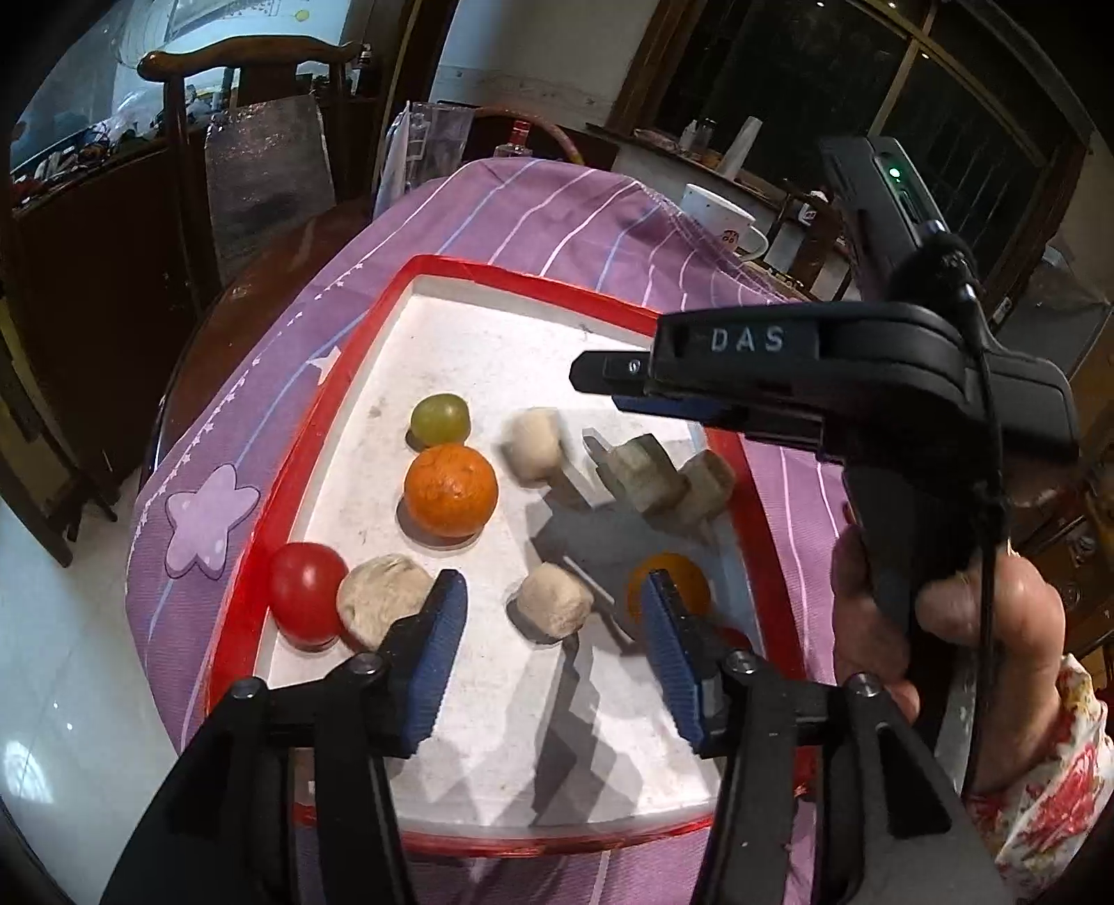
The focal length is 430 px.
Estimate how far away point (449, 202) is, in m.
0.312
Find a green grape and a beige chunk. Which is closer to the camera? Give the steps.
Green grape: pixel (439, 418), depth ≈ 17.8 cm
Beige chunk: pixel (554, 617), depth ≈ 13.6 cm
Depths: 13.6 < 17.8
Closer to the camera: beige chunk
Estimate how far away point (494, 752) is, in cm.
11.9
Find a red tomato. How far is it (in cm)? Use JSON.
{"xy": [303, 603], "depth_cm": 11.1}
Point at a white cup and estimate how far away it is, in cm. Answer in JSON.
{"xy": [718, 216], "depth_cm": 43.2}
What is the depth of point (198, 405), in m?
0.193
